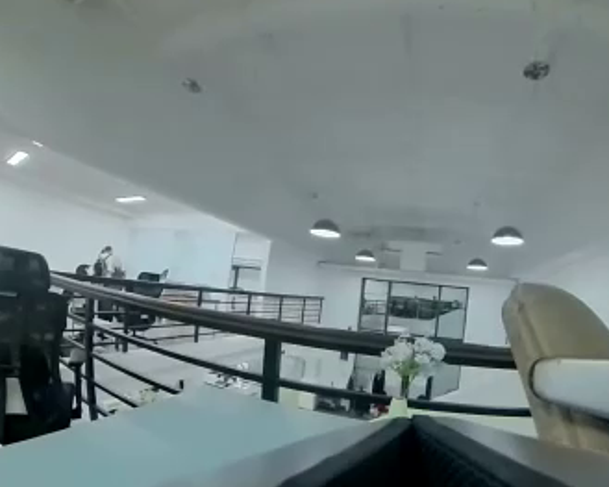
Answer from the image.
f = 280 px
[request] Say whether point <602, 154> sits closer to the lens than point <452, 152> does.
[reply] Yes
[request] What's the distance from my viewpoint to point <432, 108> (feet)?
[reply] 10
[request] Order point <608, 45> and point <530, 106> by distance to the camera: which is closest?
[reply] point <608, 45>
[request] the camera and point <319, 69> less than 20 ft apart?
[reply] Yes
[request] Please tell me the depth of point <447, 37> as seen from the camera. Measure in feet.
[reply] 7
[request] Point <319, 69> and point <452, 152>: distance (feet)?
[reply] 7
